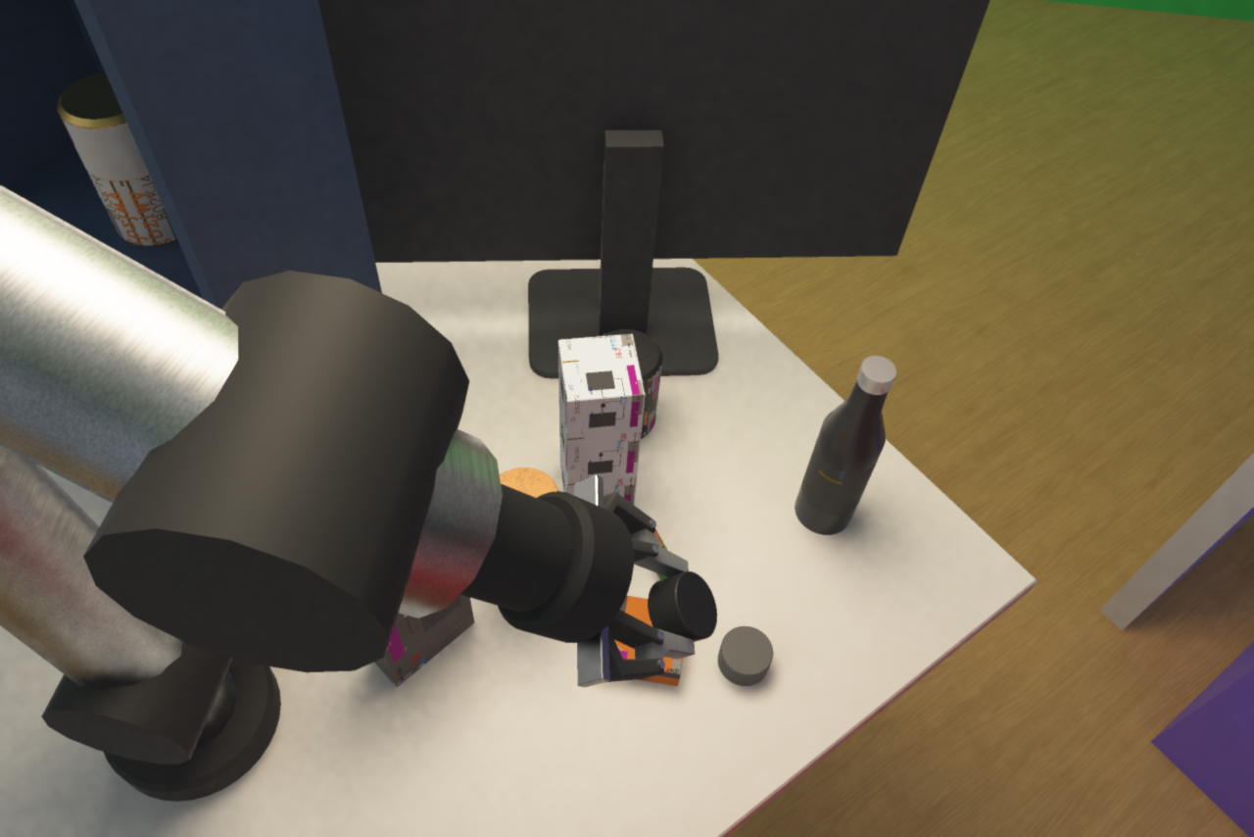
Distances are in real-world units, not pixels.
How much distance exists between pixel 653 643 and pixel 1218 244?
9.118 feet

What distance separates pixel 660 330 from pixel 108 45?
70.3 cm

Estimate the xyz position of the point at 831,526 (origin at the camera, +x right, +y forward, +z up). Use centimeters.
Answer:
(20.7, 98.8, -11.0)

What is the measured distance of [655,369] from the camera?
3.226 ft

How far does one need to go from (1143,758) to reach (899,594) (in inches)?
46.63

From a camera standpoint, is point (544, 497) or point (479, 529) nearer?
point (479, 529)

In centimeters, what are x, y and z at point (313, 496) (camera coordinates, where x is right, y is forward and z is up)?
(-10.5, 32.4, -2.6)

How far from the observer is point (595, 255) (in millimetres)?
1068

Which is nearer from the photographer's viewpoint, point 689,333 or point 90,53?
point 90,53

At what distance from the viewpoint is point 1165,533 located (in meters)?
2.109

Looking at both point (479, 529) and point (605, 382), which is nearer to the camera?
point (479, 529)

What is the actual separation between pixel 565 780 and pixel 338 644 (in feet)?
1.758

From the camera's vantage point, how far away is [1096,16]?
337.2 centimetres

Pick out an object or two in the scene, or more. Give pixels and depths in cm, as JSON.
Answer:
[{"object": "cylinder", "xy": [683, 606], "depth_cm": 53.0}, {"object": "bottle", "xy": [845, 452], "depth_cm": 89.0}]

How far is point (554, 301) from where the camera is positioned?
116.8cm

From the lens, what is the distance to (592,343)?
2.886ft

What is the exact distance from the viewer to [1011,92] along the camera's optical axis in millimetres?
3074

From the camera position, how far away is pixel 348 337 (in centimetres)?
36.1
